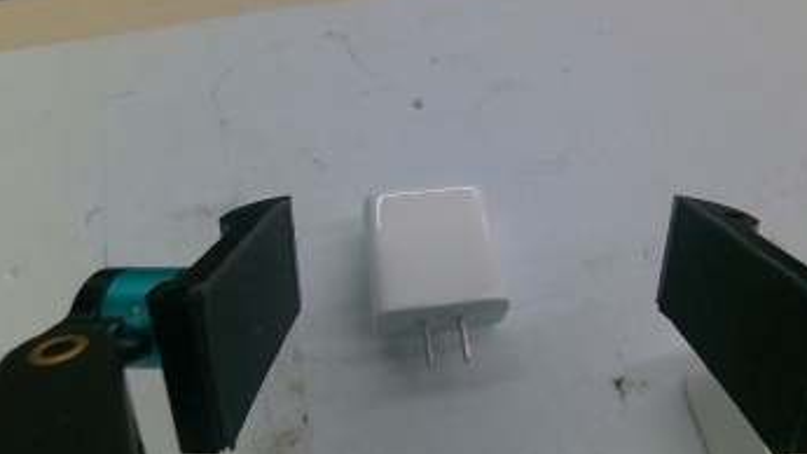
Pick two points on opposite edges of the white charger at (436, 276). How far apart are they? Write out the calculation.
Actual span ≈ 5.1 cm
Endpoints: (429, 189), (441, 329)
Span in pixels = √((441 - 429)² + (329 - 189)²) = 141 px
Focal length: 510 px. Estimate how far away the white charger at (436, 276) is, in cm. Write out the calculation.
Distance from the camera = focal length · actual span / span in pixels = 510 · 5.1 / 141 = 18.4 cm
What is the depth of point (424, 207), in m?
0.186
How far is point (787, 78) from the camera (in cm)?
27.9
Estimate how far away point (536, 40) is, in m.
0.284
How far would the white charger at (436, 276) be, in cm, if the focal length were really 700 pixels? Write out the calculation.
Distance from the camera = focal length · actual span / span in pixels = 700 · 5.1 / 141 = 25.3 cm
